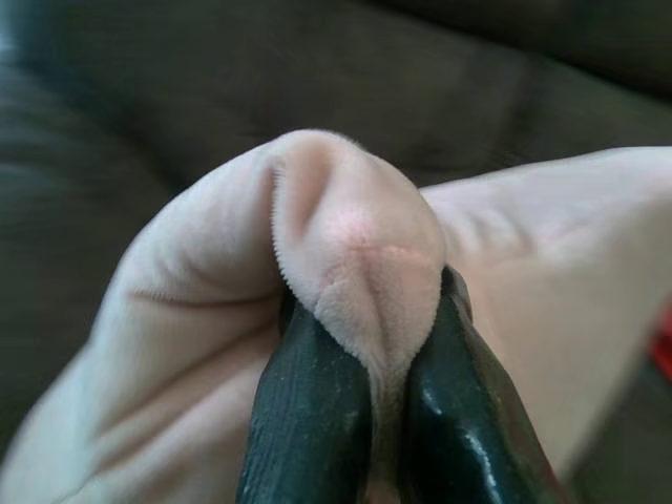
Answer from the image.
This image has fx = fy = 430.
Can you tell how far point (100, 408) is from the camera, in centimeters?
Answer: The camera is 8.6cm from point (100, 408).
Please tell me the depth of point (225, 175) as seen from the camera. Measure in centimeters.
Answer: Approximately 8.3cm.
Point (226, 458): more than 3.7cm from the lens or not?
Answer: Yes
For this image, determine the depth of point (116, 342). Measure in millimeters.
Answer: It's roughly 88mm from the lens.
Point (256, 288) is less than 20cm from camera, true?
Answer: Yes
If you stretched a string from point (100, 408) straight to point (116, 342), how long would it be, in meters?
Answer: About 0.014m, straight-line.
